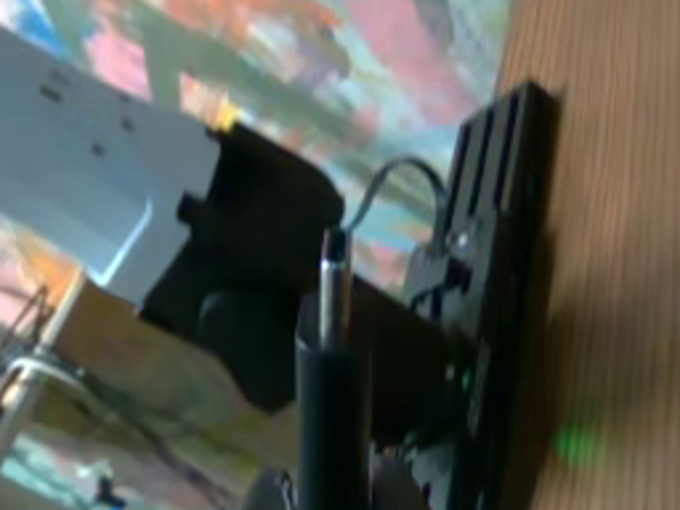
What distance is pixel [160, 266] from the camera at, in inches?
12.3 in, roughly.
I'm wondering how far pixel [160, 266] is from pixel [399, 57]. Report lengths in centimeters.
73.2 cm or so.
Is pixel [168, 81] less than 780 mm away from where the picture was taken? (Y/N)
N
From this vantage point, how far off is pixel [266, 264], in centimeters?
32.0 cm.
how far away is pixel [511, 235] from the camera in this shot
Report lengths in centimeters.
Around 43.3 cm.
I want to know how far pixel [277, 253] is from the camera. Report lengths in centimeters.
Somewhere near 32.3 cm.
